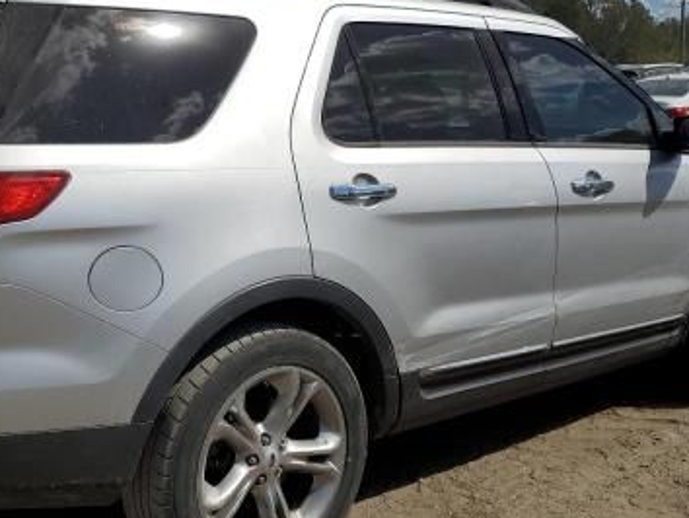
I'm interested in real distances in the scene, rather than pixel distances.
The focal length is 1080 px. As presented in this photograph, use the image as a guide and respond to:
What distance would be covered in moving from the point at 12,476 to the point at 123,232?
675 millimetres

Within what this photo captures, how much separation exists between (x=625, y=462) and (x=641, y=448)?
19 cm

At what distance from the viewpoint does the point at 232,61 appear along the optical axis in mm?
3110

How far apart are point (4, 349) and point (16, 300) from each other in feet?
0.41

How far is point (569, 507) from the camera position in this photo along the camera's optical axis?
3.89 metres

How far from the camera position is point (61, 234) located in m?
2.64

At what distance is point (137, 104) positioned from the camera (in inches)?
113

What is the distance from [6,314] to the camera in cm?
258

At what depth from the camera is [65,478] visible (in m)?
2.74

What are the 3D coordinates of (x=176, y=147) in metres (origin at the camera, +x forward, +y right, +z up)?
(2.89, -0.45, 0.30)

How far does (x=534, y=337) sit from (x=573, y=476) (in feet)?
2.02

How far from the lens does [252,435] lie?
310cm

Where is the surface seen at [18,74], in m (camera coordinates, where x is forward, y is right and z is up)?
(2.72, -0.83, 0.47)

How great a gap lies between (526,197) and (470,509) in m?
1.11

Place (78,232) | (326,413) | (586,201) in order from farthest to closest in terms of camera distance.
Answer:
(586,201)
(326,413)
(78,232)

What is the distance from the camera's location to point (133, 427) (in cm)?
278

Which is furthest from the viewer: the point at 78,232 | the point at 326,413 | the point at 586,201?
the point at 586,201

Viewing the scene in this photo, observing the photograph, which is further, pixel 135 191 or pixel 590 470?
pixel 590 470

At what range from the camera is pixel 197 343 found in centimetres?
285

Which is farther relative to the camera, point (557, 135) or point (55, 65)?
point (557, 135)

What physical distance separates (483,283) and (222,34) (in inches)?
49.6

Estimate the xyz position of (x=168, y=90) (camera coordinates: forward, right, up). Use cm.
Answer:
(295, -48, 46)

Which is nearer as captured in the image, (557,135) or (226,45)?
(226,45)
